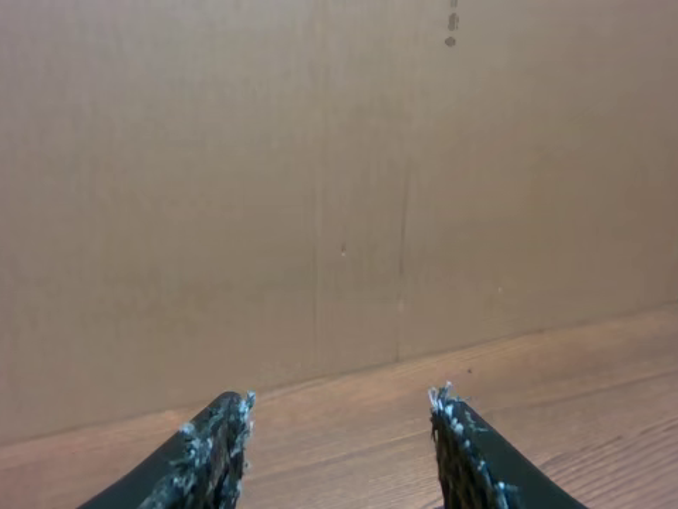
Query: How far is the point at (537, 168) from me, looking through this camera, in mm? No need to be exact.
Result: 733 mm
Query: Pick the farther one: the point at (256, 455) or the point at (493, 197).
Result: The point at (493, 197)
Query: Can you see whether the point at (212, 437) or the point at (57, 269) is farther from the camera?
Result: The point at (57, 269)
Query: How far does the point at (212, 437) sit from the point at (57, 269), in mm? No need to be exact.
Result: 612 mm
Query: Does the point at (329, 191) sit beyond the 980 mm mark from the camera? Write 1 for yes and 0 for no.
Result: 0
